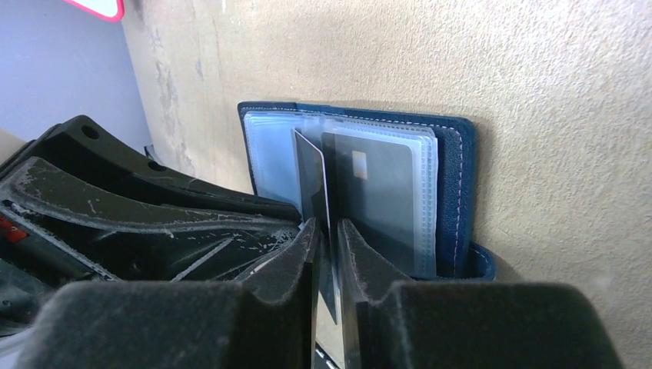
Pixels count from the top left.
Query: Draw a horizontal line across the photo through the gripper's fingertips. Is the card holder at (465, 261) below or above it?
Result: Below.
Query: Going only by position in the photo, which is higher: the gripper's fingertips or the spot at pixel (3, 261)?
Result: The gripper's fingertips.
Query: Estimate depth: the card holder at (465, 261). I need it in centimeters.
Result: 11.1 cm.
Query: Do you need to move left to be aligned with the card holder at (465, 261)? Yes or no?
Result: No.
